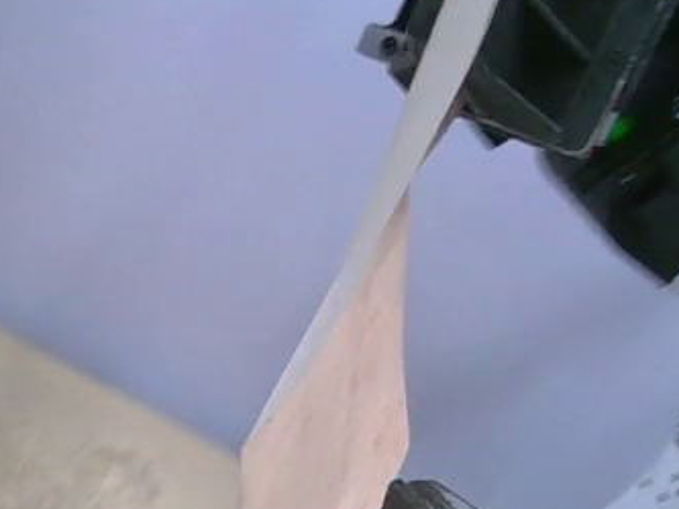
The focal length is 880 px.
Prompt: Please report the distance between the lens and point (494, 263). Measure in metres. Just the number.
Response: 0.826

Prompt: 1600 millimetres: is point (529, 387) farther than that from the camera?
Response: No.

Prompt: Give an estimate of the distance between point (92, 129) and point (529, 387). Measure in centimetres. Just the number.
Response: 48.5

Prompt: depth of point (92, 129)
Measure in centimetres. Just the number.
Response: 76.5

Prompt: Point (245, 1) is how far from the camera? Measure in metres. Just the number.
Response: 0.725

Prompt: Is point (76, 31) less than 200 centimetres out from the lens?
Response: Yes.

